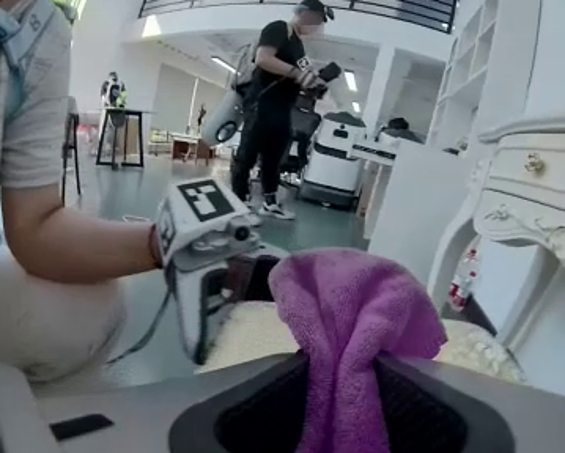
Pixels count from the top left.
the cloth @ (347, 321) distance from lens: 10.6 cm
distance camera to the seat @ (483, 349): 18.1 cm
Euclidean the cloth @ (347, 321)–the seat @ (483, 349): 22.0 cm
the point at (151, 77)/the point at (444, 206) closer to camera: The point at (444, 206)
range to the point at (126, 161): 322.5 cm
the point at (452, 175) distance to camera: 98.1 cm
distance camera to the point at (408, 202): 109.5 cm
distance from camera to the point at (439, 285): 56.6 cm
